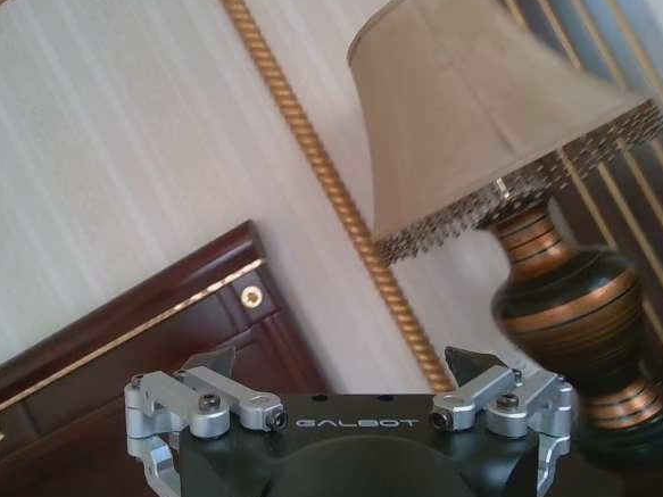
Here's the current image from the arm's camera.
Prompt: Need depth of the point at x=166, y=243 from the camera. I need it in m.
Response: about 1.013 m

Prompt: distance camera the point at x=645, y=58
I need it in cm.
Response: about 84.5 cm

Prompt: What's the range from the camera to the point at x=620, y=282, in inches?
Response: about 23.7 in

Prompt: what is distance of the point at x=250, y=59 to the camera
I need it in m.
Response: about 0.965 m

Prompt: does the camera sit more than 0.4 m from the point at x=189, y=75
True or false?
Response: true

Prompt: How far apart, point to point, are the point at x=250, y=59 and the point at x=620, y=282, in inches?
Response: about 31.9 in

